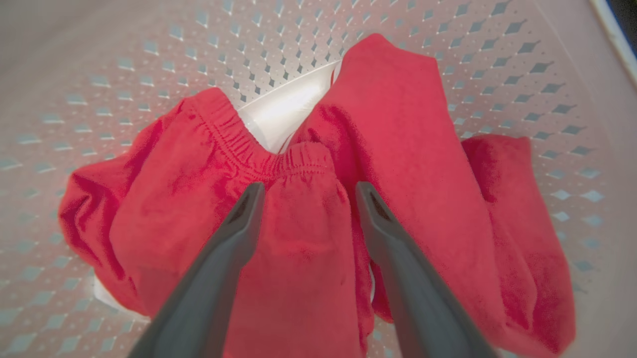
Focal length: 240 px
Point [73, 253] lies at roughly 5in from the camera.
When point [464, 108] and point [443, 18] are compared by distance to the camera, the closer is point [443, 18].
Point [76, 234] is at a depth of 5in.
